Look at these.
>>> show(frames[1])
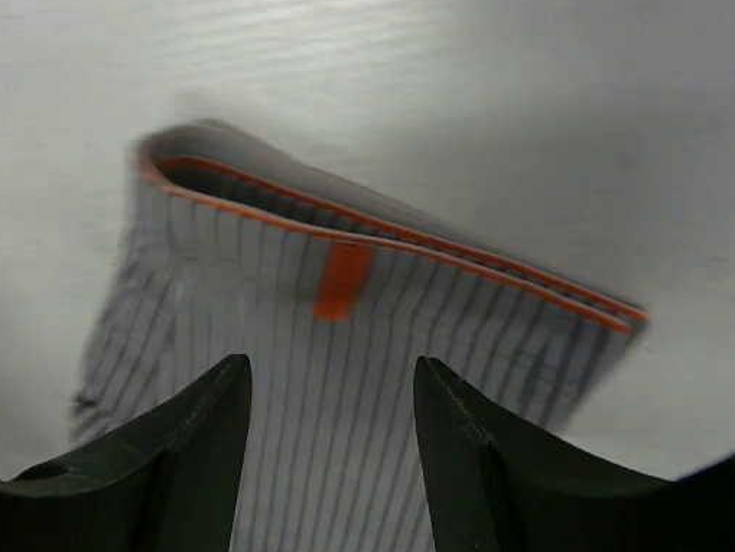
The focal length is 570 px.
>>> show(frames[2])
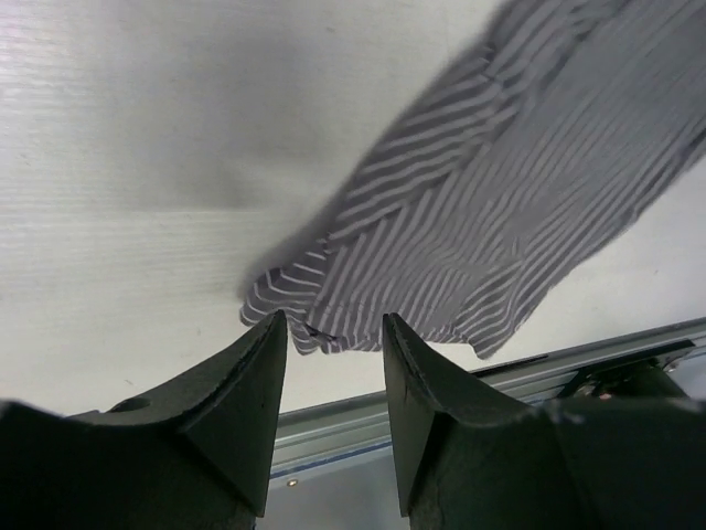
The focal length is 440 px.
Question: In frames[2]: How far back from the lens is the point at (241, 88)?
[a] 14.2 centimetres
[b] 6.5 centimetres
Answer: a

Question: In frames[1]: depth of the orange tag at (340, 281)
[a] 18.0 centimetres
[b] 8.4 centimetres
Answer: a

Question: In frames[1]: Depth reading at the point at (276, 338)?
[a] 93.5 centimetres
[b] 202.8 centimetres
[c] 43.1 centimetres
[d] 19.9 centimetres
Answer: d

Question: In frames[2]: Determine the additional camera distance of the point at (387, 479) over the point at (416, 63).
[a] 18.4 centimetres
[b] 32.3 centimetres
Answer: b

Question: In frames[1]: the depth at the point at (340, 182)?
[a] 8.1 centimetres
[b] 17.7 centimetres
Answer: b

